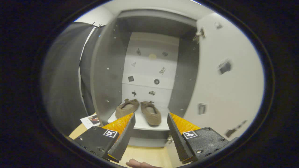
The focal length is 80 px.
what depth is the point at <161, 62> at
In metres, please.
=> Around 0.474 metres.
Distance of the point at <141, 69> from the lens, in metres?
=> Around 0.481 metres.
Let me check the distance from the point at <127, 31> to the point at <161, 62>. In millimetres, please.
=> Around 341 millimetres.
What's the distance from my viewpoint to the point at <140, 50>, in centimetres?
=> Around 44.8 centimetres.
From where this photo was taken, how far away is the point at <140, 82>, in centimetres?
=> Around 49.8 centimetres.
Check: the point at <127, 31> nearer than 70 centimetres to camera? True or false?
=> True.
